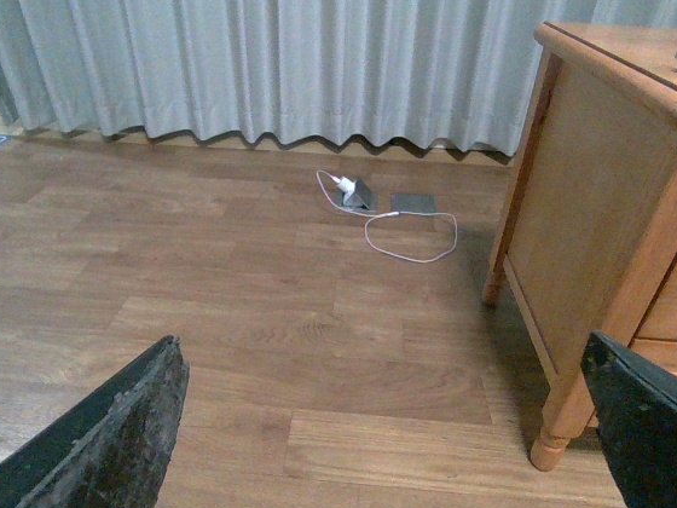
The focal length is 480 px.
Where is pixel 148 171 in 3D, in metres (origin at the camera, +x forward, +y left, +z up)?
(1.542, 0.613, 0.266)

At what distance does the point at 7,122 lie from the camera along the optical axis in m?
1.711

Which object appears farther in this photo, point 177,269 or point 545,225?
point 177,269

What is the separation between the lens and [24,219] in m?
1.241

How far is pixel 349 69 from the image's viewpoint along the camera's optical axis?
1.579 meters

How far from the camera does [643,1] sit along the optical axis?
55.54 inches

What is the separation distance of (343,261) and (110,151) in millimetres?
1042

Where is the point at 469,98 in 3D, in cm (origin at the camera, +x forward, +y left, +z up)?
(163.0, -44.1, 52.2)

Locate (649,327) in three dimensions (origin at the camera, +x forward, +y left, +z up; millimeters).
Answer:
(510, -329, -77)

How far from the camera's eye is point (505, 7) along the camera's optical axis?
4.821 feet

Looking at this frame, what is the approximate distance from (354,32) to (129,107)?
2.666 ft

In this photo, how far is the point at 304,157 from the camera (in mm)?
1694

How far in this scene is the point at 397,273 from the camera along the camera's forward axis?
43.45 inches

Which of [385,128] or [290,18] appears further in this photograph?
[385,128]

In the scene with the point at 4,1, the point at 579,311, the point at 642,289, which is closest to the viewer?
the point at 642,289

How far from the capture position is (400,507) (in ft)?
2.071

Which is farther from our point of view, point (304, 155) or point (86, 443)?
point (304, 155)

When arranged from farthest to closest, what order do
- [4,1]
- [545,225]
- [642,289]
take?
[4,1] → [545,225] → [642,289]

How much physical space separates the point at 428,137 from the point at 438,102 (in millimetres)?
123

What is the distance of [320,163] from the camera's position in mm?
1657

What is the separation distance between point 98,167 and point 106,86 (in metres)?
0.288

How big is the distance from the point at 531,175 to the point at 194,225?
0.830m

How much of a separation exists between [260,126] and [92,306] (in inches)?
37.43
